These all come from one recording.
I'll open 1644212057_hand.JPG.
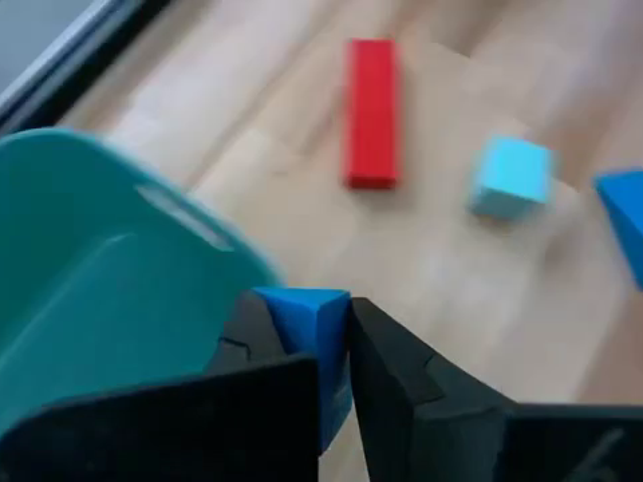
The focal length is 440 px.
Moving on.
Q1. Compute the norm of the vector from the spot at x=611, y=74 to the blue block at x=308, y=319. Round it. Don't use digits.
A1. Twenty-eight centimetres

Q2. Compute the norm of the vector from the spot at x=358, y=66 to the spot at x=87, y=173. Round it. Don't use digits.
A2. Sixteen centimetres

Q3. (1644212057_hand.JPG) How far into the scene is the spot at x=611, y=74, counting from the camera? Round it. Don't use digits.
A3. Twenty-seven centimetres

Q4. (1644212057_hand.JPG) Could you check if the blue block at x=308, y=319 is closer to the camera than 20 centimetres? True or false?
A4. True

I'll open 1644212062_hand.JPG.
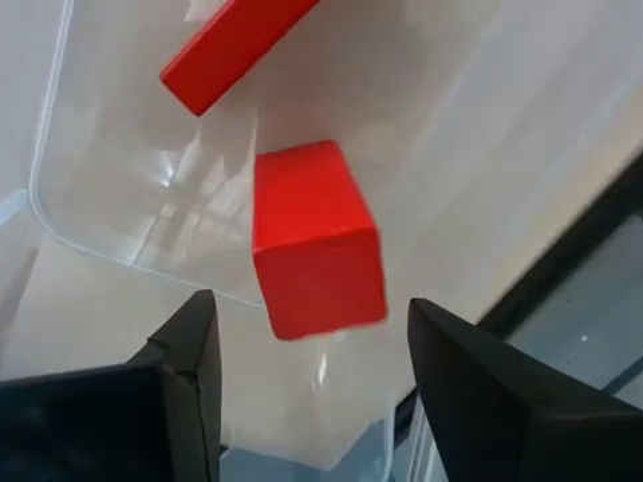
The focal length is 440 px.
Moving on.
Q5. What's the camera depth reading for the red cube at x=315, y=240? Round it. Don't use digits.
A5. Ten centimetres

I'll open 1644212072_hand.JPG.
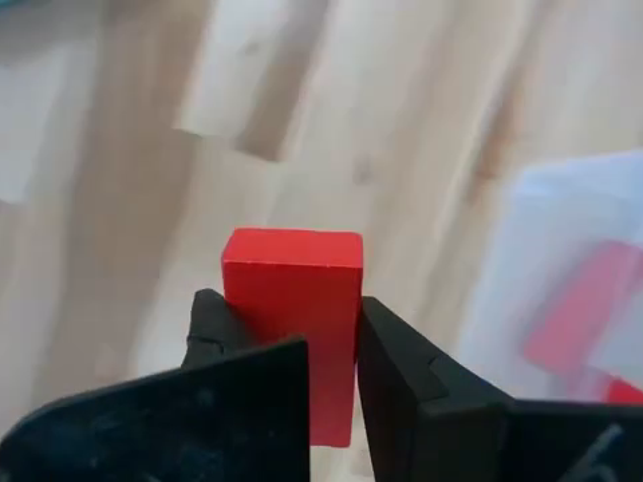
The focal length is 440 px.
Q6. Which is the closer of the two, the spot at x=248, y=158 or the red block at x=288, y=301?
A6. The red block at x=288, y=301

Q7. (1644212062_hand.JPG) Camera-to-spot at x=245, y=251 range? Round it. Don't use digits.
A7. Eighteen centimetres

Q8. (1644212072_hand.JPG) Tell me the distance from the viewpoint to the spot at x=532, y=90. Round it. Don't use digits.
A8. Twenty-one centimetres

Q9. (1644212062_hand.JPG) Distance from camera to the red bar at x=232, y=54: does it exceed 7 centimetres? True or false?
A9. True

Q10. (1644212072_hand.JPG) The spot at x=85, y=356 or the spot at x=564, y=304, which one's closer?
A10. The spot at x=85, y=356

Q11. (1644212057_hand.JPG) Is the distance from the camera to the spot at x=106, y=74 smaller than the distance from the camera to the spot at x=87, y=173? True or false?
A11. False

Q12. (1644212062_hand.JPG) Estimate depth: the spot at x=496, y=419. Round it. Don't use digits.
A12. Six centimetres

